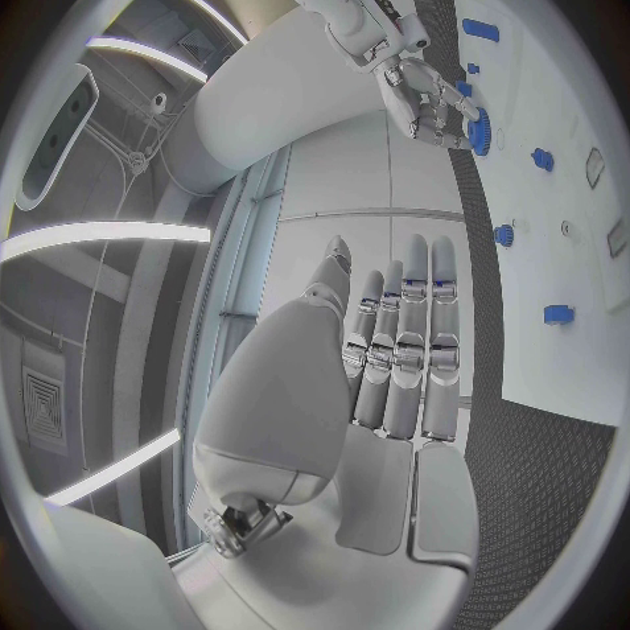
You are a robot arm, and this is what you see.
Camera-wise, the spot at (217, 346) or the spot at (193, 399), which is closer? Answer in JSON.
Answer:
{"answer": "spot at (193, 399)"}
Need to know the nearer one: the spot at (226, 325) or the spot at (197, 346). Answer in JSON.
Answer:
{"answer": "spot at (197, 346)"}
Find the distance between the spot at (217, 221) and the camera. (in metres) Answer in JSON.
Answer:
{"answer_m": 1.75}
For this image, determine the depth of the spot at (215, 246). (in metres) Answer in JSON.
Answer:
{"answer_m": 1.76}
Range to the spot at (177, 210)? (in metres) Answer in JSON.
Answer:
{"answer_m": 1.68}
